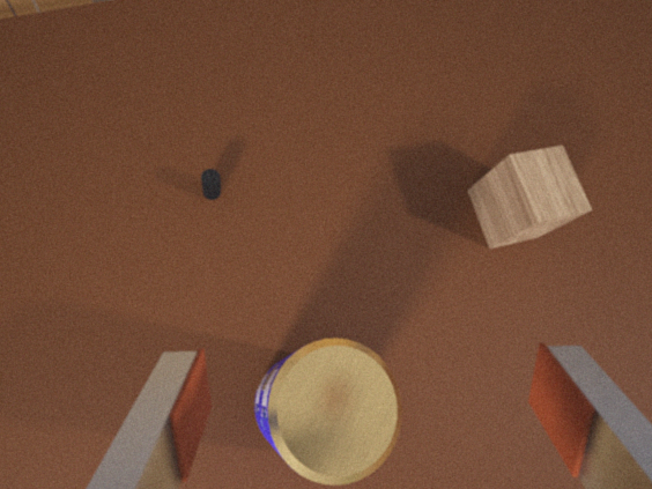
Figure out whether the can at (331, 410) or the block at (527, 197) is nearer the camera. can
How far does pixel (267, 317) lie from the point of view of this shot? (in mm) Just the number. 340
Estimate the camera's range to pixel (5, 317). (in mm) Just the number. 305
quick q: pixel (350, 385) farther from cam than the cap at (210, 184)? No.
